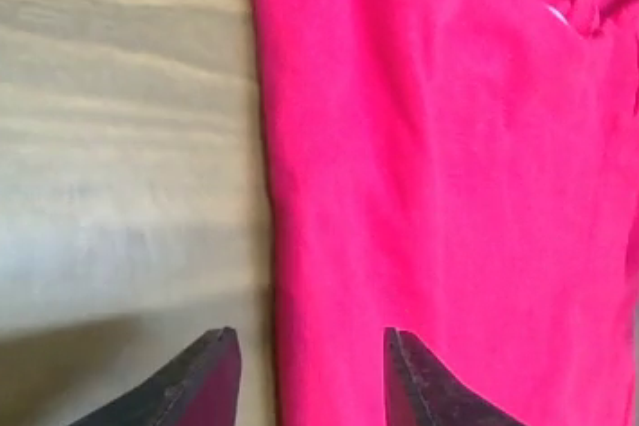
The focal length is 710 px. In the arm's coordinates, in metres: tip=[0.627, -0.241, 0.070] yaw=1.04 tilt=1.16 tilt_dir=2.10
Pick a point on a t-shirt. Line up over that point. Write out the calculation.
T-shirt: pixel (459, 53)
Going straight down, the gripper lands at: (220, 336)
Error right in the picture ≈ 0.090 m
Error up in the picture ≈ 0.088 m
Picture right, in the arm's axes = (cos(yaw), sin(yaw)) = (cos(1.04), sin(1.04)) = (0.506, 0.862)
Picture up, in the arm's axes = (-sin(yaw), cos(yaw)) = (-0.862, 0.506)
Move = error right × picture right + error up × picture up = 0.090 × (0.506, 0.862) + 0.088 × (-0.862, 0.506) = (-0.030, 0.122) m
Goal = tip + move = (0.627, -0.241) + (-0.030, 0.122) = (0.597, -0.119) m
Distance to move = √((-0.030)² + 0.122²) = 0.126 m
Already lined up (within 0.02 m)? 0.126 ≥ 0.02, so no
